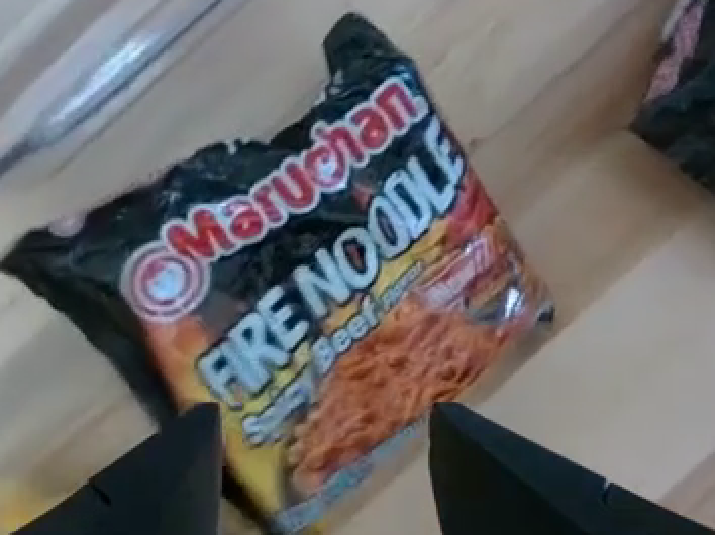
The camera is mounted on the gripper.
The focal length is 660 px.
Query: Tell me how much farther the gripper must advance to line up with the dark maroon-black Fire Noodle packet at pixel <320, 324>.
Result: 78 mm forward.
